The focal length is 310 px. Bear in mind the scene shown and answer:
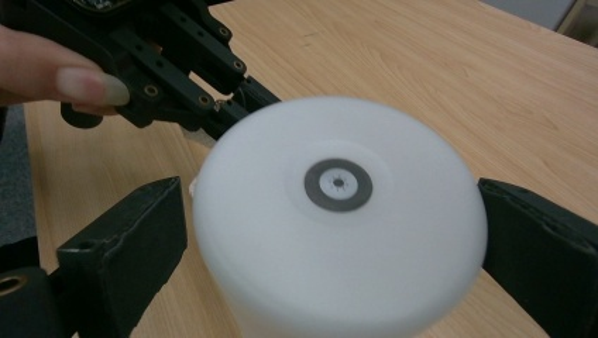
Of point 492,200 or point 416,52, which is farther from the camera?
point 416,52

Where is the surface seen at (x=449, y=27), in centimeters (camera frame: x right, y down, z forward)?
(20.0, -18.8, 40.1)

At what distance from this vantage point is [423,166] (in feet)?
0.273

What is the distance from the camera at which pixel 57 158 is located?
255mm

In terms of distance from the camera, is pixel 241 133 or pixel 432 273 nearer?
pixel 432 273

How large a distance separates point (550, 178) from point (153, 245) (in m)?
0.290

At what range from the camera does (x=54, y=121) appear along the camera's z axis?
0.285 meters

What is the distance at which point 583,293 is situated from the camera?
60 millimetres

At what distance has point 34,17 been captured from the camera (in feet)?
0.366

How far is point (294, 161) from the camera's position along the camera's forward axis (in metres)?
0.083

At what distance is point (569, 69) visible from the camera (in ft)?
1.109

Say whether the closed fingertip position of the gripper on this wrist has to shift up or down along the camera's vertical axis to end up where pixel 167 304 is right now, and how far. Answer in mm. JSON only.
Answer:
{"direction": "down", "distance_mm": 72}

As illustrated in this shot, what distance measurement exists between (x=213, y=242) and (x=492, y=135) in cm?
28.2

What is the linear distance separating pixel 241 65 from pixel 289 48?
0.227 meters

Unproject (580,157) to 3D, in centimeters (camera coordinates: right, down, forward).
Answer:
(23.7, -1.1, 25.5)

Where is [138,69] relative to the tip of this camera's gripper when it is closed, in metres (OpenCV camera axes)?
(-0.075, -0.050, 0.014)

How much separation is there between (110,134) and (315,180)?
0.262 metres

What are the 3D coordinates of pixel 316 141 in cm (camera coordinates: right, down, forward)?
(0.5, -0.8, 8.8)

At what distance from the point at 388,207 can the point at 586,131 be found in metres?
0.313

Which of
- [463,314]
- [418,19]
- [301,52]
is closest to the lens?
[463,314]

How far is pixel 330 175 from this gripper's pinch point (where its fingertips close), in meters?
0.033

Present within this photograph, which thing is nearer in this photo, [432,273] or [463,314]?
[432,273]

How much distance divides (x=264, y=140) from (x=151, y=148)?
0.209 m

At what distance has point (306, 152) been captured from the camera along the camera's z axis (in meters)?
0.085

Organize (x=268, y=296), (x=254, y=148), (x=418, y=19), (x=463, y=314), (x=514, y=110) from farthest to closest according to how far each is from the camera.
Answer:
(x=418, y=19) → (x=514, y=110) → (x=463, y=314) → (x=254, y=148) → (x=268, y=296)

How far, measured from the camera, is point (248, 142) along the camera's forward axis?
0.087m

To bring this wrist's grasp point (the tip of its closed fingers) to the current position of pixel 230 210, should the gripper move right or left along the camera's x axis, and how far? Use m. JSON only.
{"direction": "left", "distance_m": 0.025}
